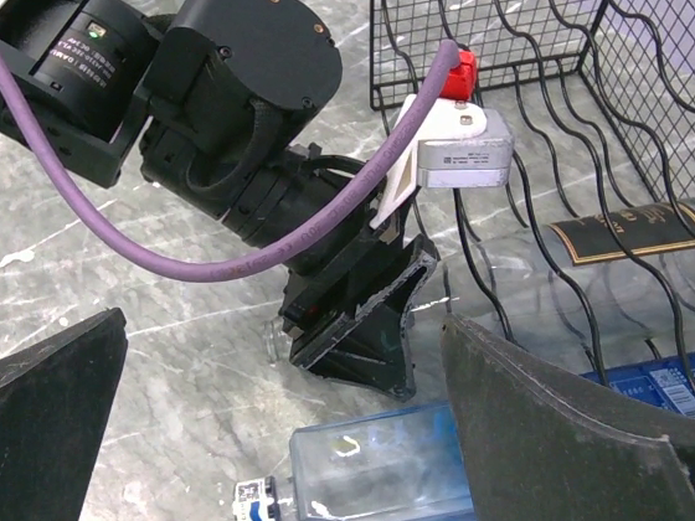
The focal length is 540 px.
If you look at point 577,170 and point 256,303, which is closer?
point 256,303

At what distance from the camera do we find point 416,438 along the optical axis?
0.947 ft

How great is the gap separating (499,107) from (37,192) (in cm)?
42.9

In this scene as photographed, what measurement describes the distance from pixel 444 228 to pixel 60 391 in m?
0.362

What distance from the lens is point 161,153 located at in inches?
9.92

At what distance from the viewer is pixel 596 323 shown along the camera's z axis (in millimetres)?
324

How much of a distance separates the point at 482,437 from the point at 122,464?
0.314 meters

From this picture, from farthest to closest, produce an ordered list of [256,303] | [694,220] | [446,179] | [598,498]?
[256,303] → [694,220] → [446,179] → [598,498]

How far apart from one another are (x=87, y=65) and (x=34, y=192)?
12.21 inches

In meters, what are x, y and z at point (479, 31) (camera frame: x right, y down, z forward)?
(0.131, -0.229, 0.549)

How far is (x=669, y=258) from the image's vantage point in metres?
0.318

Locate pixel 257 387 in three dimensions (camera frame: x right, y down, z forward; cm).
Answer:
(-6.4, 9.0, 37.6)

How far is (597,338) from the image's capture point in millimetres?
324

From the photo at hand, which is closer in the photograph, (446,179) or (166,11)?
(446,179)

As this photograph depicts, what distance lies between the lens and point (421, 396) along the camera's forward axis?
371mm

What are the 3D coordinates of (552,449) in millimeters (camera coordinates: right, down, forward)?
(31, 28, 84)

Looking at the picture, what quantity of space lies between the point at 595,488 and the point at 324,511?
214mm

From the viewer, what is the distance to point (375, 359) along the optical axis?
317mm

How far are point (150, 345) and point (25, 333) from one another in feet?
0.345

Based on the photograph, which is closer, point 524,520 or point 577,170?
point 524,520

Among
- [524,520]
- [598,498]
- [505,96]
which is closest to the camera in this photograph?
[598,498]

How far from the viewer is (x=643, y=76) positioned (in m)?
0.505

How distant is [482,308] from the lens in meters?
0.399
